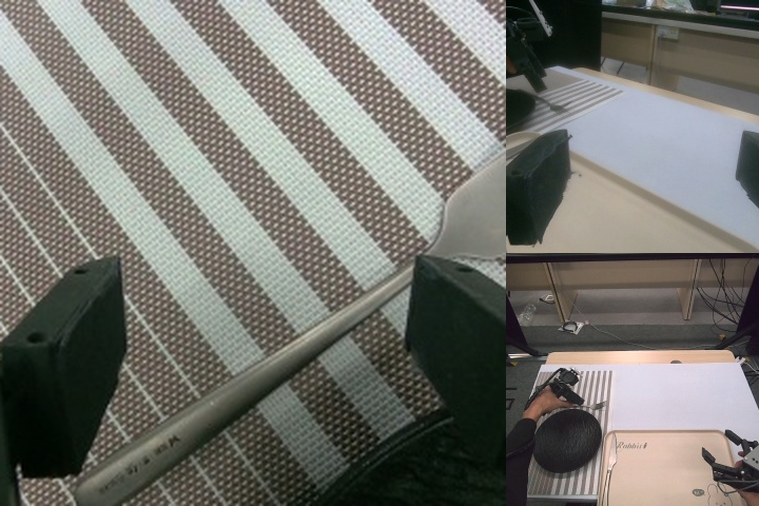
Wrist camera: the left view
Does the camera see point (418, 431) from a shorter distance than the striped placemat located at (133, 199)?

Yes.

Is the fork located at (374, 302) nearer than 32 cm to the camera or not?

Yes.

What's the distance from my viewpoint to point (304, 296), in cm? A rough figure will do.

Roughly 13 cm.

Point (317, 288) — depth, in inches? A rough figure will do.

Roughly 5 in.

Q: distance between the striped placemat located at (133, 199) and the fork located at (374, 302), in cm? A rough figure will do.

Roughly 8 cm.

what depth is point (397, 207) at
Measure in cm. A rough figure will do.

Roughly 13 cm.

